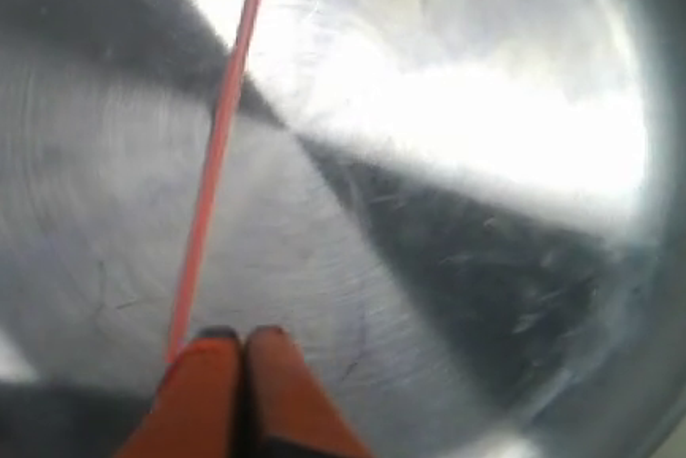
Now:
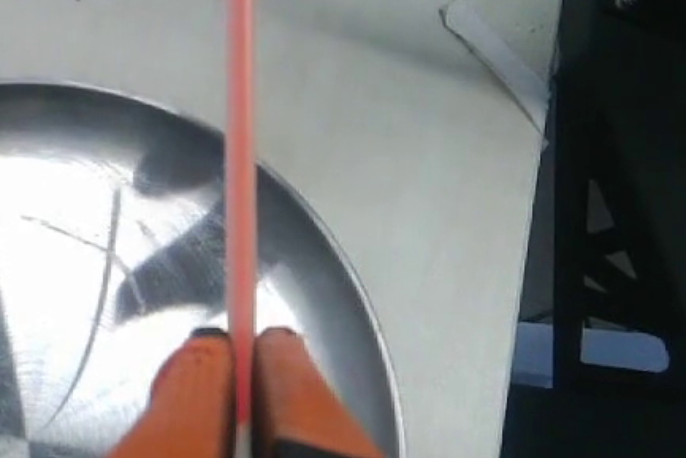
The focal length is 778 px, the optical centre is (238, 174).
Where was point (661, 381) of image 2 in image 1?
out of view
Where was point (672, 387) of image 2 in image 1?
out of view
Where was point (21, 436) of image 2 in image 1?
[282, 127]
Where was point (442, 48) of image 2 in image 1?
out of view
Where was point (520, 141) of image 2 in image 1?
out of view
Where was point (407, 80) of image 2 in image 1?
out of view
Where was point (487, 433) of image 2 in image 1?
out of view
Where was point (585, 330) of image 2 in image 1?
out of view
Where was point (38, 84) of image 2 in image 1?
out of view
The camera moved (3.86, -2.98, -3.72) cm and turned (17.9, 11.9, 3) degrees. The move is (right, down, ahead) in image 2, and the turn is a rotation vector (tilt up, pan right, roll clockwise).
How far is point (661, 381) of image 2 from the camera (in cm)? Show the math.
Match in image 1: out of view, so can't triangulate
Depth by eye ≈ 42.0 cm
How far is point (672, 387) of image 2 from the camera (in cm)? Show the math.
Match in image 1: out of view, so can't triangulate
Depth by eye ≈ 41.4 cm
